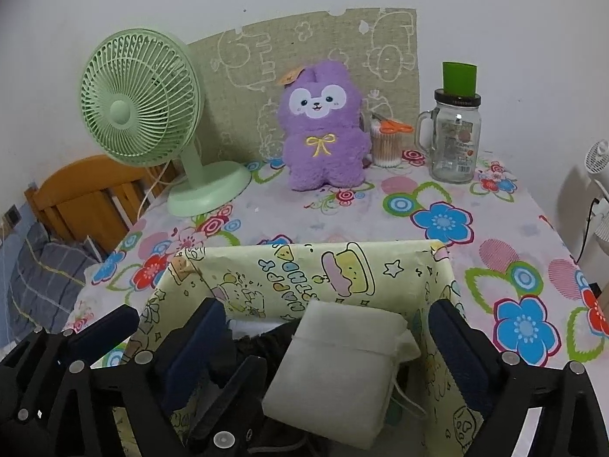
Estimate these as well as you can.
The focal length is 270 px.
nearer the camera? the purple plush toy @ (322, 130) or the pale yellow cartoon-print box @ (307, 269)
The pale yellow cartoon-print box

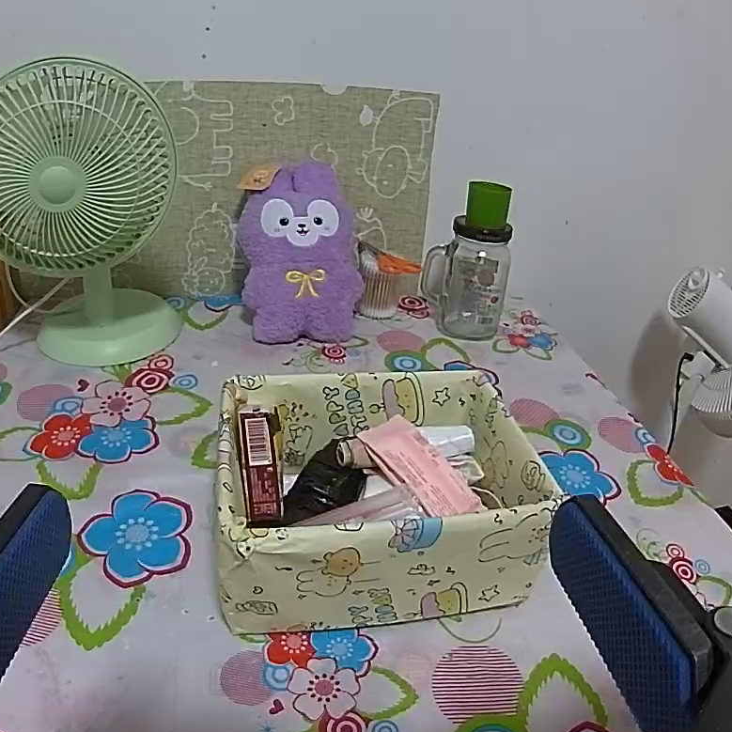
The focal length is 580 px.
nearer the camera? the box @ (377, 571) or the plush @ (302, 266)
The box

